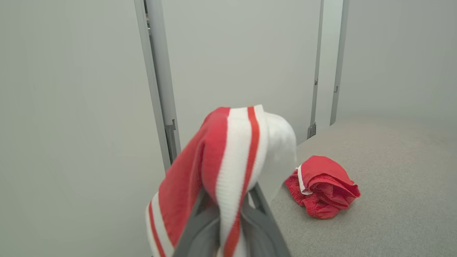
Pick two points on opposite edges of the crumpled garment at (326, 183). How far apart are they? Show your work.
Real size ~ 11.9 cm
Opposite edges: (303, 207), (342, 167)
Size in the image = sqrt((342 - 303)**2 + (207 - 167)**2) = 56 px
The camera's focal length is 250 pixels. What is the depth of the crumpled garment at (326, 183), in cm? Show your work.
Depth = focal length * real size / size in the image = 250 * 11.9 / 56 = 53.1 cm
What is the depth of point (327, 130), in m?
1.064
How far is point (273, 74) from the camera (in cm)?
113.0
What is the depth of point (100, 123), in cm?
59.1
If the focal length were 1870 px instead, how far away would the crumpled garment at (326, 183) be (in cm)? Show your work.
Depth = focal length * real size / size in the image = 1870 * 11.9 / 56 = 397.4 cm
